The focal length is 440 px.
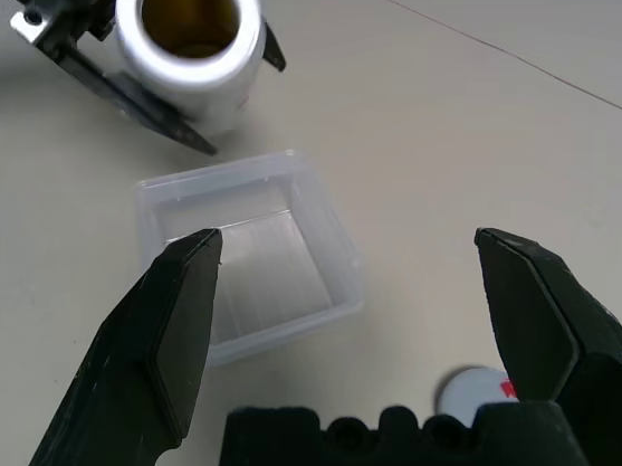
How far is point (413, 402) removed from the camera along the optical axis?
0.676 ft

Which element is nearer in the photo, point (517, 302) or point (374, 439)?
point (374, 439)

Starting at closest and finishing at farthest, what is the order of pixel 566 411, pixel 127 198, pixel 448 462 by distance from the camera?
pixel 448 462 → pixel 566 411 → pixel 127 198

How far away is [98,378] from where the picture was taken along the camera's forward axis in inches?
2.77

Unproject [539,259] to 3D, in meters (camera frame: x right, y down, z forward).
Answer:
(0.050, 0.006, 0.095)

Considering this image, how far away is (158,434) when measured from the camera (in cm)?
8.2

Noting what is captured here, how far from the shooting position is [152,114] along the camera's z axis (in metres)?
0.203

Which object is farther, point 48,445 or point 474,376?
point 474,376

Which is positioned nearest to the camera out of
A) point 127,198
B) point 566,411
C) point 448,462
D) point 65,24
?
point 448,462

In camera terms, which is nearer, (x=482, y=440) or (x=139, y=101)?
(x=482, y=440)

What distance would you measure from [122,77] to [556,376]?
0.203 metres

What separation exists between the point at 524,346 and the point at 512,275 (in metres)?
0.016

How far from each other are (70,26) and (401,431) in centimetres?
20.5

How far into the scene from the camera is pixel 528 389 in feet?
0.300

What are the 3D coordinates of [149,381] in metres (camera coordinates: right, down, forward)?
(-0.028, 0.026, 0.077)

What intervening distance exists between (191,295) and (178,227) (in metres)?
0.177

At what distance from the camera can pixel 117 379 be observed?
0.070m

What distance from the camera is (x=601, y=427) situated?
0.075 meters

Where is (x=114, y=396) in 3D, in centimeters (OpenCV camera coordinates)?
(-3.1, 2.6, 7.0)

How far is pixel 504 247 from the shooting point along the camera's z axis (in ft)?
0.347

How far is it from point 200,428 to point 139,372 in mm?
138

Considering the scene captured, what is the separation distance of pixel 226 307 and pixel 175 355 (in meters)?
0.153

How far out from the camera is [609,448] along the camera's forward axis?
73mm
